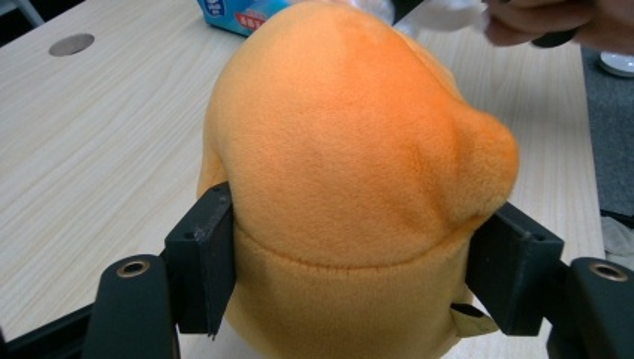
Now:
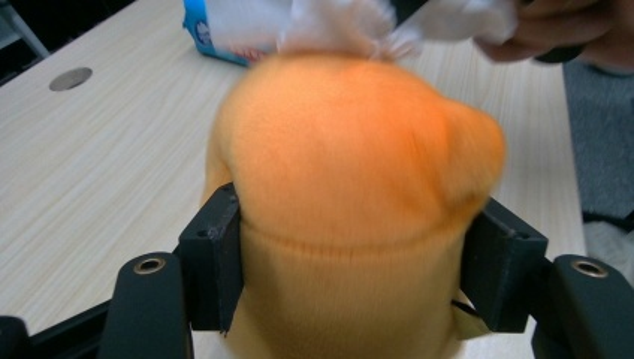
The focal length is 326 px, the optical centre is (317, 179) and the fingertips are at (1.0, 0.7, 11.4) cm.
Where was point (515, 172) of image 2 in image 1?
[531, 156]
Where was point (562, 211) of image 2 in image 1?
[580, 199]
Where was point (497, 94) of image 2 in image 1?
[514, 77]
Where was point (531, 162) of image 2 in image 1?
[548, 147]
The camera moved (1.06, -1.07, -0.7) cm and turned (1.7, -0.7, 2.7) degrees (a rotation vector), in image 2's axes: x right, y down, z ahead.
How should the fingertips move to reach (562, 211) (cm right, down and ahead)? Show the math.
Match in image 1: (580, 199)
Lens distortion: small
Corrected for the turn = (580, 199) rotated by (-1.7, 0.7, -2.7) degrees = (588, 196)
Parallax in x = 588 - 562 = 26 px
Pixels from centre = 588 - 317 = 271 px
Depth = (focal length * move right - pixels from centre * move ahead) / parallax = (326 * 1.06 - 271 * (-0.7)) / 26 = (345.56 - (-189.7)) / 26 = 535.26 / 26 = 20.6 cm
Right of the camera: about 15.7 cm
Down from the camera: about 2.0 cm
Offset = (right, down, depth) - fingertips = (15.7, 2.0, 20.6) - (1.0, 0.7, 11.4) = (14.7, 1.3, 9.2) cm
Would closing now pinch that exact spot? no
